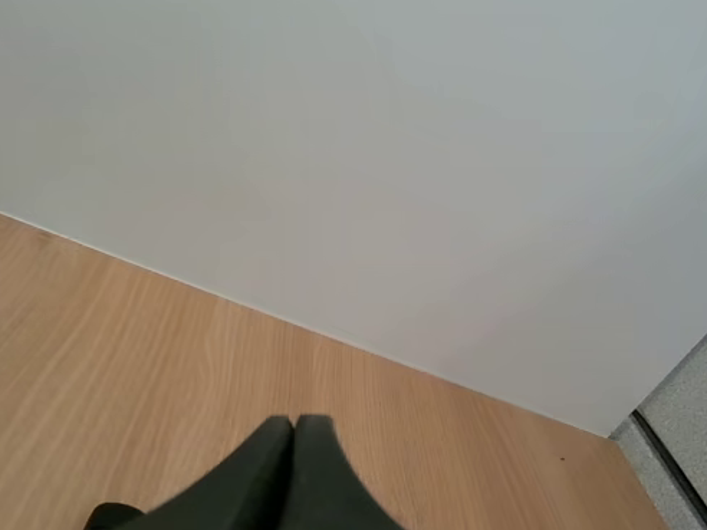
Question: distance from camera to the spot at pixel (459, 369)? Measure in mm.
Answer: 493mm

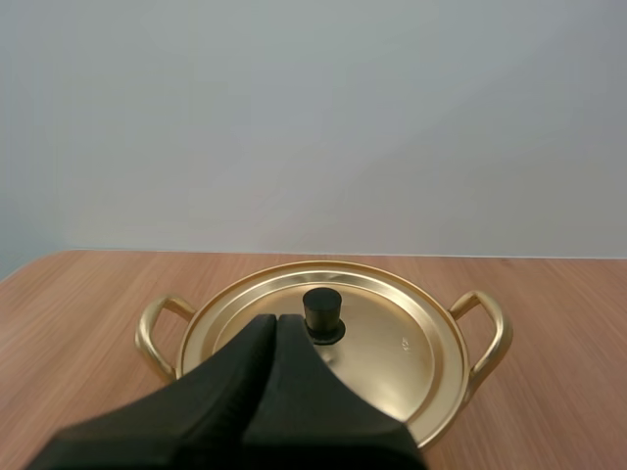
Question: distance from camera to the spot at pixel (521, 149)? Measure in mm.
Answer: 383mm

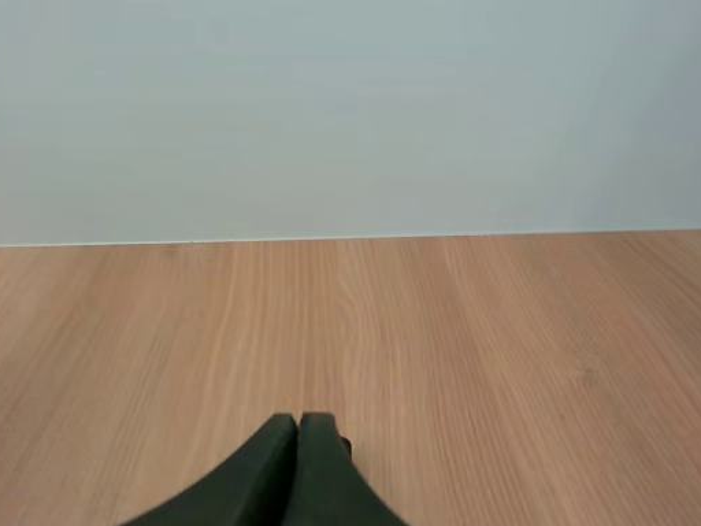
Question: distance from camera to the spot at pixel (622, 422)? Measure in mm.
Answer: 275mm

